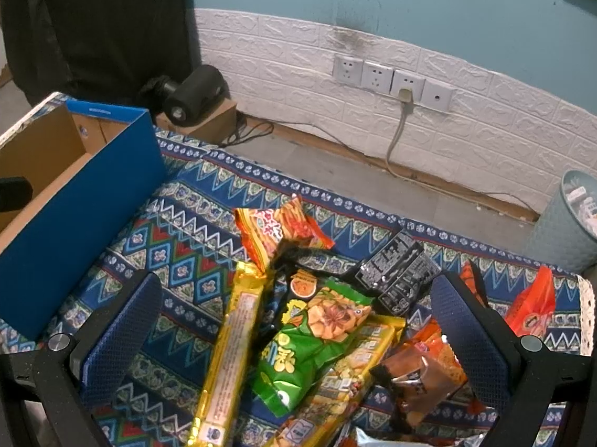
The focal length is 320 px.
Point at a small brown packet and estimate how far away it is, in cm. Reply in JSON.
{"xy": [417, 380], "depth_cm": 21.1}
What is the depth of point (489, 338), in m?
0.067
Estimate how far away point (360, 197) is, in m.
0.928
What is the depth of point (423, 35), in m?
0.691
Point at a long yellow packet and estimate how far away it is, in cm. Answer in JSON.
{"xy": [233, 364], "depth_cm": 24.8}
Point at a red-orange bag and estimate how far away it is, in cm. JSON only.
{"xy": [535, 306], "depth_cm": 24.4}
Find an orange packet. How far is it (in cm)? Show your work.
Location: (280, 230)
Edges: (242, 244), (309, 217)
Span in pixels = sqrt((309 - 242)^2 + (244 - 217)^2) = 72 px
Real span ≈ 7.7 cm
Depth = focal length * real span / span in pixels = 320 * 7.7 / 72 = 34.2 cm
